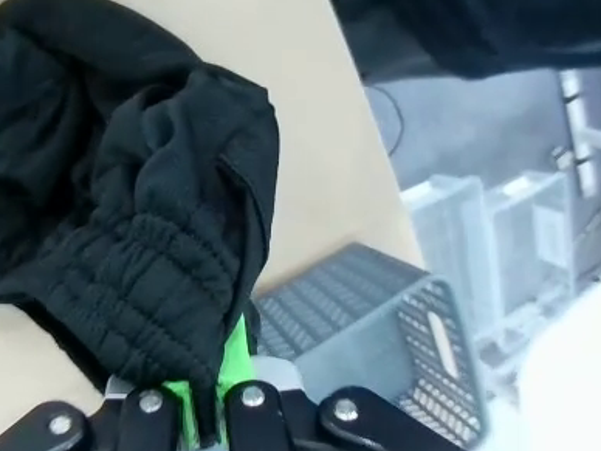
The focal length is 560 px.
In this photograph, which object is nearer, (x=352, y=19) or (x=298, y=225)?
(x=298, y=225)

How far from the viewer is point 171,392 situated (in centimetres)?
11.0

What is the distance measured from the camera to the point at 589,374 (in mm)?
794

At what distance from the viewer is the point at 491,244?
161.0cm

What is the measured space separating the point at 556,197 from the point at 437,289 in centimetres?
146.1

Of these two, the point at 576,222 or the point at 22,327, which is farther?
the point at 576,222

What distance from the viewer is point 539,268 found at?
6.380 feet

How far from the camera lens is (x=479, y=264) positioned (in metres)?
1.645

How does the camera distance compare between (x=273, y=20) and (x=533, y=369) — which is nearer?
(x=273, y=20)

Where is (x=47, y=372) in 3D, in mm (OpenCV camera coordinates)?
(-222, 135, 461)

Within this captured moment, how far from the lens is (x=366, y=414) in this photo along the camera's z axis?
0.102m

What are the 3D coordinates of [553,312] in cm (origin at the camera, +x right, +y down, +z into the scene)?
(95.8, 33.3, 198.1)

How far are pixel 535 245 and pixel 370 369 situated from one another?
1.513m

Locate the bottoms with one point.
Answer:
(107,205)

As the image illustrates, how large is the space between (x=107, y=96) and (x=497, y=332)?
1.724 meters

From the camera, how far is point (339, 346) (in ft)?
1.864

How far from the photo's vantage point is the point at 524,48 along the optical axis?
1.706 ft

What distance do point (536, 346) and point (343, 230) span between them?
36.9 cm
